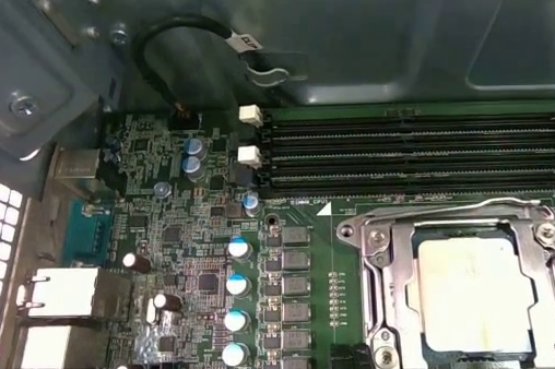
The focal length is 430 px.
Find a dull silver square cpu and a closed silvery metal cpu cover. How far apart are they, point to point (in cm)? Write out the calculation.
Dull silver square cpu: at (471, 290), depth ≈ 16.7 cm
Closed silvery metal cpu cover: at (389, 293), depth ≈ 16.9 cm
Offset in the image plane ≈ 3.1 cm
Depth offset = 16.9 - 16.7 = 0.2 cm
Total distance = √(offset in the image plane² + depth offset²) = √(3.1² + 0.2²) = 3.1 cm
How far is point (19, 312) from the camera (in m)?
0.146
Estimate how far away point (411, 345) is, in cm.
16.1
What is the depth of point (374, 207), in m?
0.188
